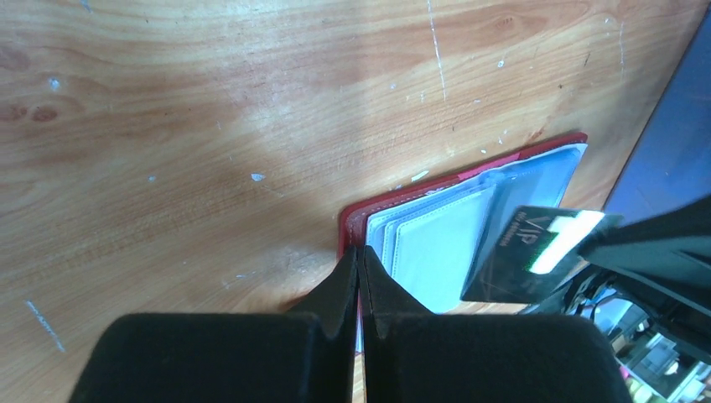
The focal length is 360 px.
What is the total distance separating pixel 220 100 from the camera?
92 mm

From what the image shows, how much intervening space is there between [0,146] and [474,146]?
15.3 centimetres

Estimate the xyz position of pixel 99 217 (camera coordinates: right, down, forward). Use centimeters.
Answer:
(-6.7, 0.3, 9.2)

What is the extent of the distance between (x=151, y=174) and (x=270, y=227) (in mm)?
42

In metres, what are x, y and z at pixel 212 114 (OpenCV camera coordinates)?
(-0.039, -0.023, 0.093)

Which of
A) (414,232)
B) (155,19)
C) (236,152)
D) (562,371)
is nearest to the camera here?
(562,371)

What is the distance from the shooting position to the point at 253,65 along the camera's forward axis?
0.092 m

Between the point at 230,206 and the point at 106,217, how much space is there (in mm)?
32

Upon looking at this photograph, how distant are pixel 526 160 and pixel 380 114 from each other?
0.325 feet

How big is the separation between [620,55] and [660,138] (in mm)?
108

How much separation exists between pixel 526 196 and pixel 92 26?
192 mm

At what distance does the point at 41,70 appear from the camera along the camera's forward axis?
0.071 meters

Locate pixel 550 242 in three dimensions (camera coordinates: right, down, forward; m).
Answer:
(0.099, 0.019, 0.189)

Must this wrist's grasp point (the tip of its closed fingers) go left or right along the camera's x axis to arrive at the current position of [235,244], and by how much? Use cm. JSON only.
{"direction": "left", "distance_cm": 4.1}

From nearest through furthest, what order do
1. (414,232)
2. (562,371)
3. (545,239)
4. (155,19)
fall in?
(562,371), (155,19), (414,232), (545,239)

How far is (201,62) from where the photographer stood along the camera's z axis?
8.5 cm

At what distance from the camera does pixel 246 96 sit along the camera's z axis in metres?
0.095

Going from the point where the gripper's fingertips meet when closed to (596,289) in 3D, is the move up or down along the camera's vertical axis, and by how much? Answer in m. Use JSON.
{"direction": "down", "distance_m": 0.079}

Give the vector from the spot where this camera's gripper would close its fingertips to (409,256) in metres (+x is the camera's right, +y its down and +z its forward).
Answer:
(0.023, 0.005, 0.020)

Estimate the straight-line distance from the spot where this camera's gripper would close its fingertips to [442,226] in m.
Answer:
0.045

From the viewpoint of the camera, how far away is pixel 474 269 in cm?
21.1

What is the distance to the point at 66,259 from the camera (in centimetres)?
9.3

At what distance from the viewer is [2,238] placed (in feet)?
0.271

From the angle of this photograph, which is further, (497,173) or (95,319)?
(497,173)

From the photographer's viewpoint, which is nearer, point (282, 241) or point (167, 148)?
point (167, 148)

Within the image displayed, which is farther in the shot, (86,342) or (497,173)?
(497,173)

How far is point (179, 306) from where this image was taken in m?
0.121
